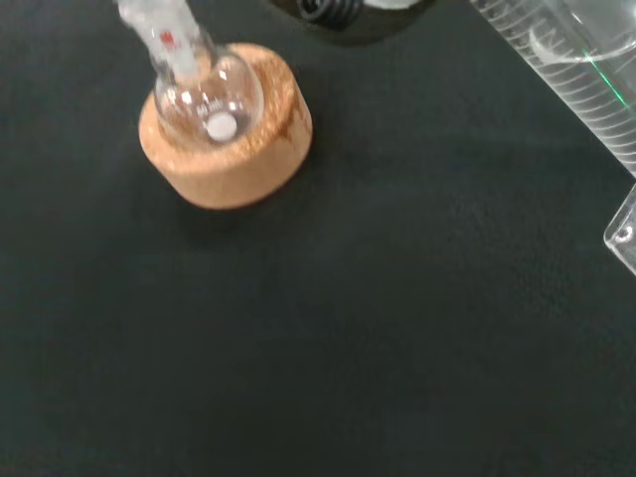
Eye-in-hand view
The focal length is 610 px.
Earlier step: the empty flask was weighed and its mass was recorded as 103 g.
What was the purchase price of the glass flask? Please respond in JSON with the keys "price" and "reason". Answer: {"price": null, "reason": "The purchase price cannot be determined from a photo."}
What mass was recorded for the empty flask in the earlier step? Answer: The recorded mass of the empty flask was 103 g.
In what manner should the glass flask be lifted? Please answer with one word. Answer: Gently
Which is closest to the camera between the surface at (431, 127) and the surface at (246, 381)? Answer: the surface at (246, 381)
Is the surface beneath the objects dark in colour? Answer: Yes, it is dark.
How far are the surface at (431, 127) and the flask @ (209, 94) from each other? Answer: 10.2 cm
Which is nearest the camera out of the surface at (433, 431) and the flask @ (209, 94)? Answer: the surface at (433, 431)
